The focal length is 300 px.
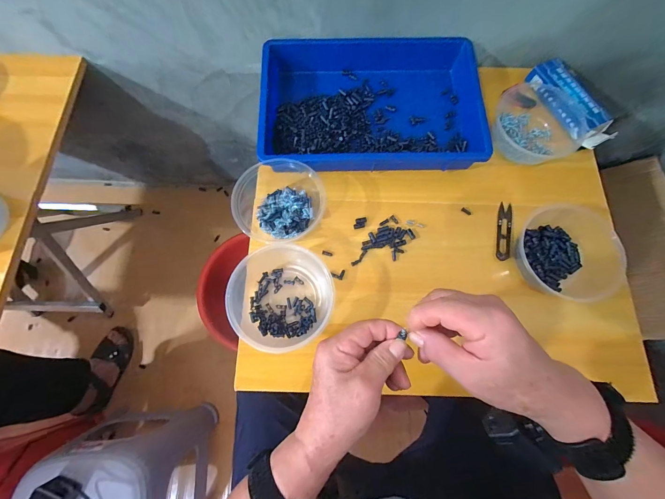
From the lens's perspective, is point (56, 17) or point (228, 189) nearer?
point (56, 17)

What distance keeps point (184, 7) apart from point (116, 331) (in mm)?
882

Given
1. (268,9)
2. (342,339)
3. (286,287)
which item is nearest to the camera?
(342,339)

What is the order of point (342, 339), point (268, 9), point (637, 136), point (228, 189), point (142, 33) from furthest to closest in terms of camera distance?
point (228, 189) → point (637, 136) → point (142, 33) → point (268, 9) → point (342, 339)

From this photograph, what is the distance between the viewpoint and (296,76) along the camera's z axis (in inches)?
22.22

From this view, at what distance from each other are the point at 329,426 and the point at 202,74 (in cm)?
70.9

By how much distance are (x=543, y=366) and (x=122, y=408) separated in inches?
42.27

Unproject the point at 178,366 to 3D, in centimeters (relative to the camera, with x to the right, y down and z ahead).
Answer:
(-48.4, 36.7, 93.2)

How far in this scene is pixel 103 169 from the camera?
1044mm

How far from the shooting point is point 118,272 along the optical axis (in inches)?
38.70

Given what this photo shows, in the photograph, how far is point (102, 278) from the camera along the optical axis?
963 mm

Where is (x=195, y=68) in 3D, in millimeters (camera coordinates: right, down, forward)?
(-287, -379, 621)

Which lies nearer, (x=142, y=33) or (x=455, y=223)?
(x=455, y=223)

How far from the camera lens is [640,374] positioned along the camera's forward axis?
433mm

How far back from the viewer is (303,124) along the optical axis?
51.6cm

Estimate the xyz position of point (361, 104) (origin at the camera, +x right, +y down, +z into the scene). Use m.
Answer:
(0.053, -0.266, 0.544)

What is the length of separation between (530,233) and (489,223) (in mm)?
59

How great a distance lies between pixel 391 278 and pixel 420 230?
0.094 m

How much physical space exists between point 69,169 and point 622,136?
1.614m

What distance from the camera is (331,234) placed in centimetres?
48.4

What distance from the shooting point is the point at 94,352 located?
2.843ft

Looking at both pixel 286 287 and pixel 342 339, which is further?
pixel 286 287

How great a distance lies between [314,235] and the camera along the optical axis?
1.587 ft
